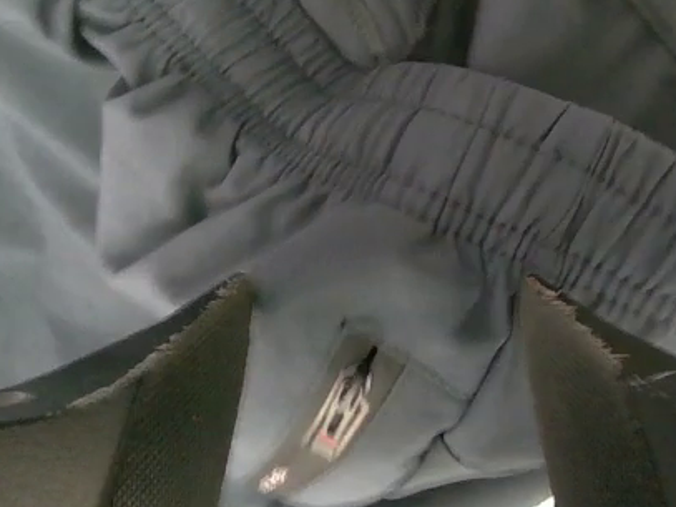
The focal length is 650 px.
> Estimate how far the waistband seen at (x=547, y=188) lies from the small label seen at (x=334, y=418) in the physical scene.
around 8 centimeters
> From the camera, how far is the small label seen at (x=334, y=418)?
around 18 centimeters
> Is the gap between the camera and the waistband seen at (x=547, y=188) smaller than 22 centimeters? (yes/no)
yes
> I want to know how far the spot at pixel (x=47, y=494) is from the camera.
around 7 centimeters
> By how much does the camera's distance to the spot at pixel (x=514, y=293) exceed its distance to the spot at pixel (x=638, y=454)?
around 7 centimeters
> Checking: how far is the spot at pixel (x=241, y=271) from my camera right now?
around 16 centimeters
> Find the depth of the spot at pixel (x=269, y=180).
around 17 centimeters
> Which object lies further away from the lens, the spot at pixel (x=392, y=258) or the spot at pixel (x=168, y=371)?
the spot at pixel (x=392, y=258)
